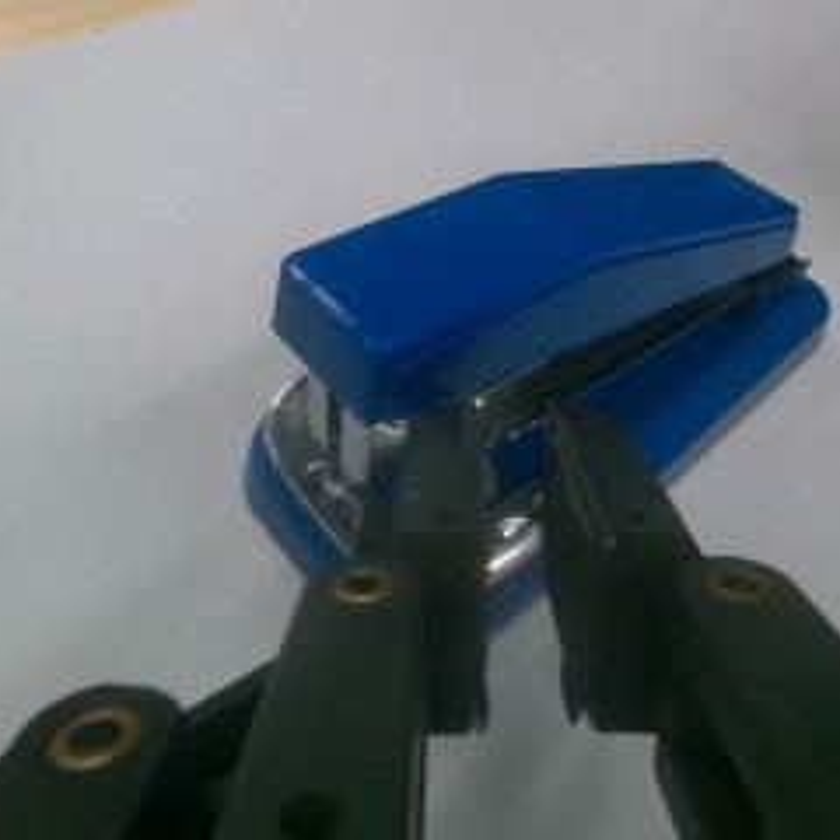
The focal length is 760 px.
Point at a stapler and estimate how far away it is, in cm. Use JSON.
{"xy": [596, 288], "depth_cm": 10.8}
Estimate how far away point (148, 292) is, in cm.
17.4
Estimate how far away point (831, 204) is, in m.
0.218
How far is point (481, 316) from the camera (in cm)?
9.1
